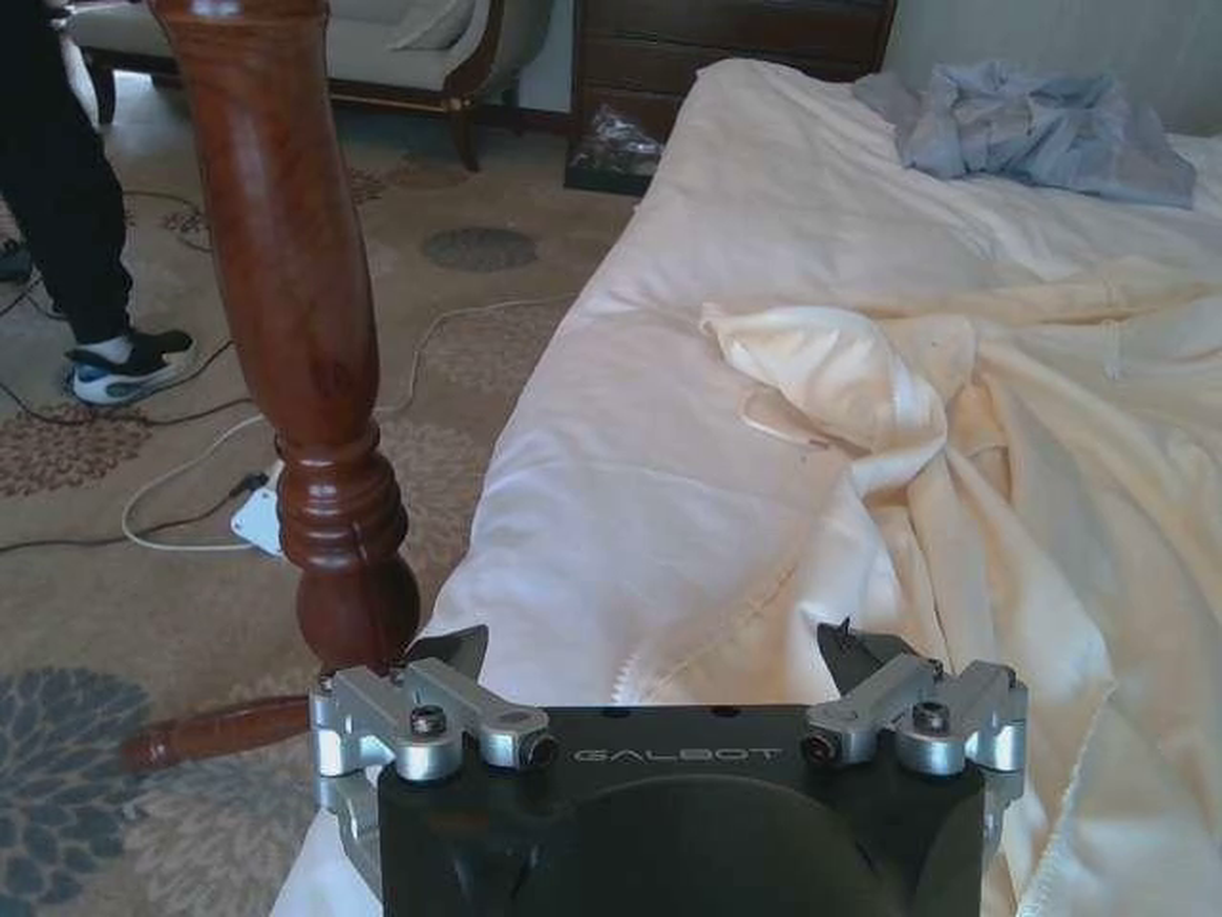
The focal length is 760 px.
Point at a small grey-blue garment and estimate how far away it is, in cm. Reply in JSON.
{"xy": [1058, 132], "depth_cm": 99.7}
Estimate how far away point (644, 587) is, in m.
0.35
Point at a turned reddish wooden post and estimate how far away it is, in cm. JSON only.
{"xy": [281, 218], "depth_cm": 45.0}
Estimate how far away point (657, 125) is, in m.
2.96
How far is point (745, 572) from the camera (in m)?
0.36
